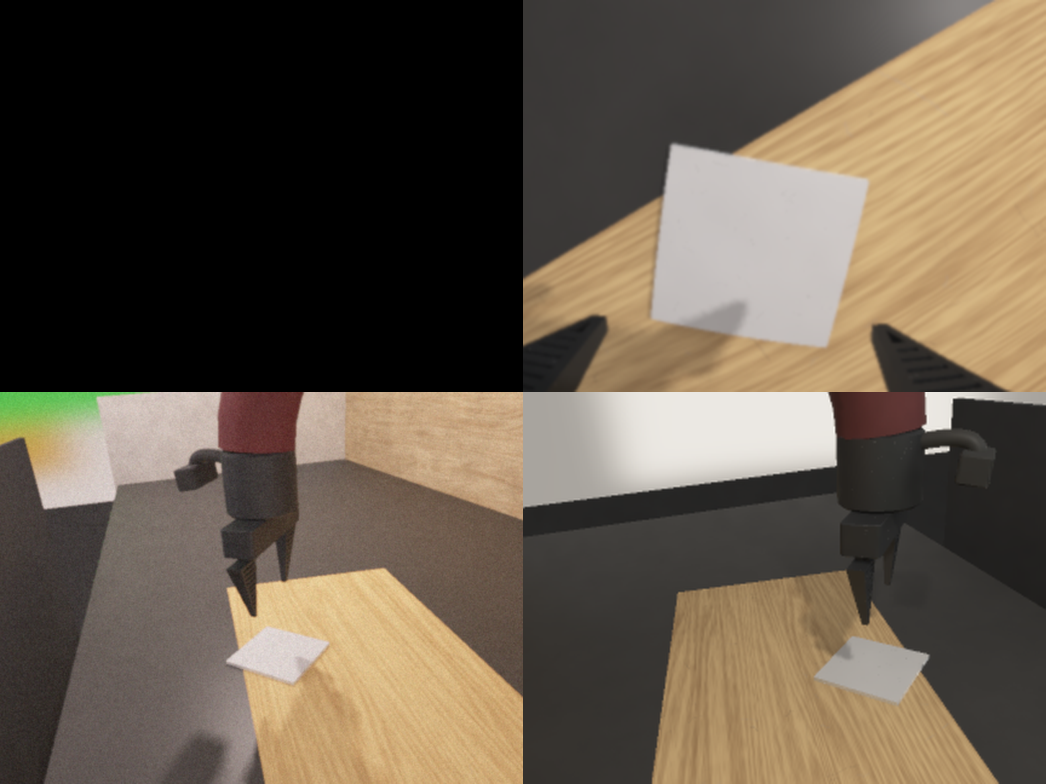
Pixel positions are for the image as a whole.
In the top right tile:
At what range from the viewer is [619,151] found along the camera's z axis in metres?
0.198

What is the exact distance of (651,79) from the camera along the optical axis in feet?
0.623

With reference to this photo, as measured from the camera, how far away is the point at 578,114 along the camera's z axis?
0.632ft

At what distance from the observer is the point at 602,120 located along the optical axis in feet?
0.636

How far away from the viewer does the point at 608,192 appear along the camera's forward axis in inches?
8.00

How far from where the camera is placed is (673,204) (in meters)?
0.201

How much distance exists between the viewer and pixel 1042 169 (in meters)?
0.209

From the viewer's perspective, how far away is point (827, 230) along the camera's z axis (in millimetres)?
207

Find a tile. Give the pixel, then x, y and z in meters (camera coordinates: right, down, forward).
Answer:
(755, 246), at (-0.014, 0.023, 0.208)
